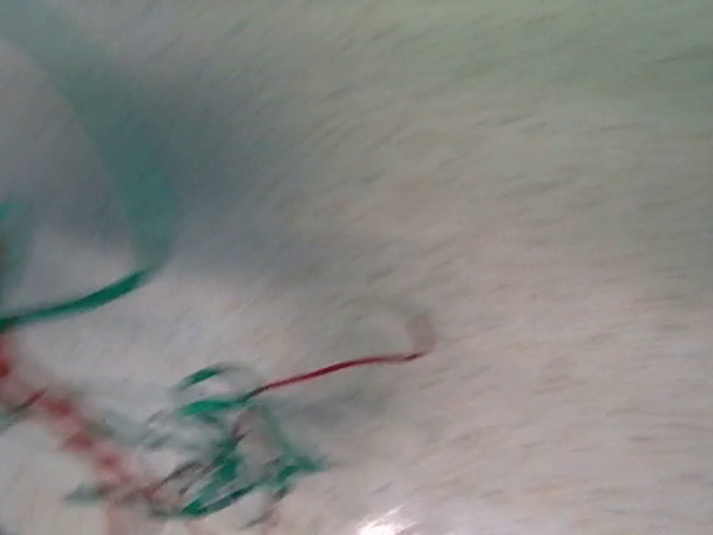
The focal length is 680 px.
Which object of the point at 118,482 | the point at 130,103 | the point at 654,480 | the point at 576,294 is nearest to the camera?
the point at 654,480

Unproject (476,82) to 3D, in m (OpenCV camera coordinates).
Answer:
(0.041, -0.063, 0.235)

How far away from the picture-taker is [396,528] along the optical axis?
0.23 m

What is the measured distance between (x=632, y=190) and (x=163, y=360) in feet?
0.71

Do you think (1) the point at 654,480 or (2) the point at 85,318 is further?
(2) the point at 85,318

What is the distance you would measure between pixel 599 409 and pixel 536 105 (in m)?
0.10

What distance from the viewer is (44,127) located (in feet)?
1.30

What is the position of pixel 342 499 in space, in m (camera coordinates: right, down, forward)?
(-0.005, 0.087, 0.248)

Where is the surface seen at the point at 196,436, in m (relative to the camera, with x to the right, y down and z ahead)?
(-0.070, 0.075, 0.298)

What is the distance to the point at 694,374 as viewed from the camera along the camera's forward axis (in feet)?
0.60

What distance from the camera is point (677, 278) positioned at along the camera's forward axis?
0.19 meters

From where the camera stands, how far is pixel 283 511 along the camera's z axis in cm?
26.4

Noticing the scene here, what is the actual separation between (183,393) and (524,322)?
165mm

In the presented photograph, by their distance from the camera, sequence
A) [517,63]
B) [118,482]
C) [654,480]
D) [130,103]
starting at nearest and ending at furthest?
[654,480], [517,63], [118,482], [130,103]

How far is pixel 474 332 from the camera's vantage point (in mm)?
225

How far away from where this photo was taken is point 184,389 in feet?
1.00

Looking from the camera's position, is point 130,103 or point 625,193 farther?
point 130,103

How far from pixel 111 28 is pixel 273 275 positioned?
179 mm

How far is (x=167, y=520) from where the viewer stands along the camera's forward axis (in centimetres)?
30.4

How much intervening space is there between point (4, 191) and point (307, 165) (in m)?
0.24

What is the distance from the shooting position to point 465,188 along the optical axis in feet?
0.76

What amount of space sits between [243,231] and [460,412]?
0.12 m

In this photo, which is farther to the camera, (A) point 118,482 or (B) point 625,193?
(A) point 118,482
